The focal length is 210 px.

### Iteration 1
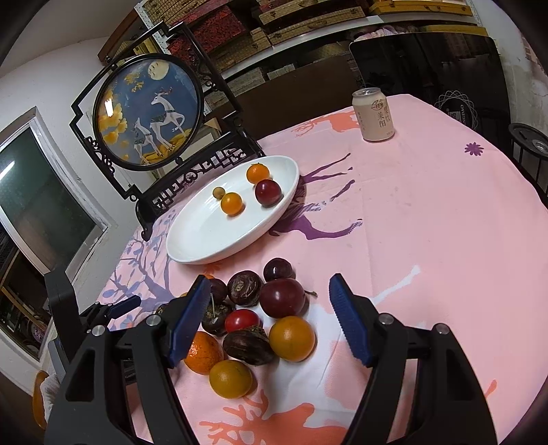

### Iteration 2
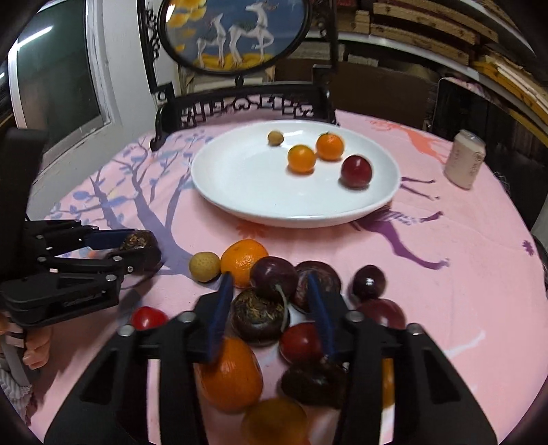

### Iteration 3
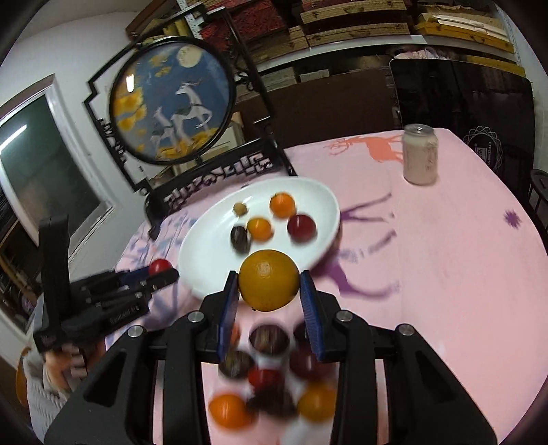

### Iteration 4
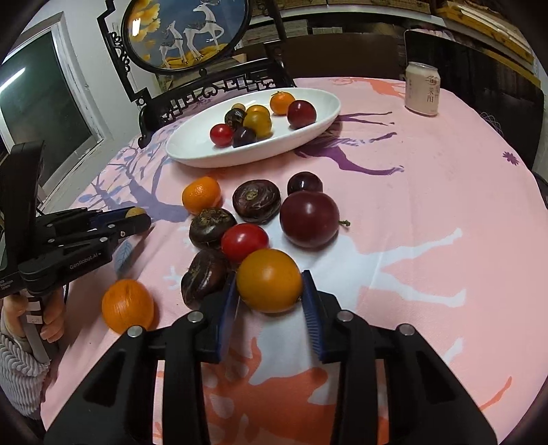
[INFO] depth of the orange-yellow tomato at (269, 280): 10.5 cm.
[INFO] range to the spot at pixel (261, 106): 26.6 cm.
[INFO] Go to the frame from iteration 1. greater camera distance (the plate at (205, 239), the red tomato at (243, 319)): The plate.
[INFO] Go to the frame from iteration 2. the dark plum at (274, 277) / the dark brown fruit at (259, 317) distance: 2.7 cm.
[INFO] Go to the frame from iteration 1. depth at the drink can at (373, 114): 28.7 cm.
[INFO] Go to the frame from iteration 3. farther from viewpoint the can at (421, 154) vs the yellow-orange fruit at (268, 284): The can.
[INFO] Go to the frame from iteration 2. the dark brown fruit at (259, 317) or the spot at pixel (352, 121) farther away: The spot at pixel (352, 121).
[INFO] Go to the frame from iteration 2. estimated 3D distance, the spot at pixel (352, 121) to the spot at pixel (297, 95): 15.0 cm.
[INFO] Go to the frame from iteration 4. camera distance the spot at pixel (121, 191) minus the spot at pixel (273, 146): 9.7 cm.
